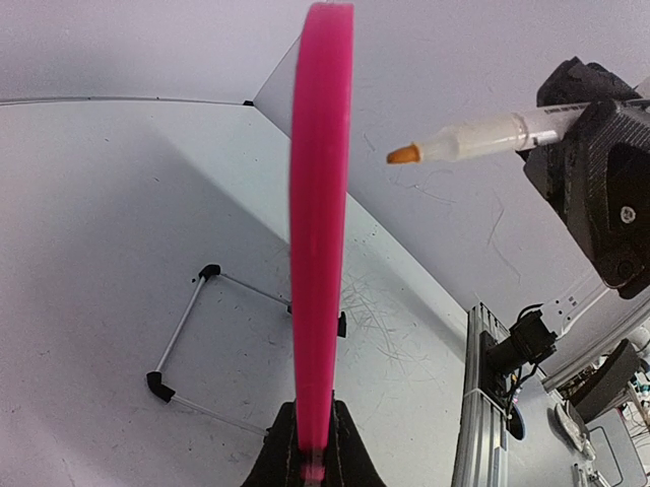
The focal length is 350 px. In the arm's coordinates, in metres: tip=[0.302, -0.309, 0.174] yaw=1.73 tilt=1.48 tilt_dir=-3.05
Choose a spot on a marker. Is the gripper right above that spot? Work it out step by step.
Marker: pixel (522, 131)
Where the gripper would land: below the image
Error right in the image ≈ -0.006 m
Error up in the image ≈ 0.018 m
Image right, in the arm's axes = (cos(yaw), sin(yaw)) = (cos(1.73), sin(1.73)) = (-0.159, 0.987)
Image up, in the arm's axes = (-sin(yaw), cos(yaw)) = (-0.987, -0.159)
Move = error right × image right + error up × image up = -0.006 × (-0.159, 0.987) + 0.018 × (-0.987, -0.159) = (-0.017, -0.009) m
New position = tip + move = (0.302, -0.309) + (-0.017, -0.009) = (0.285, -0.318) m
Length of the move = √((-0.017)² + (-0.009)²) = 0.019 m
Lined up (within 0.02 m)? 0.019 < 0.02, so yes
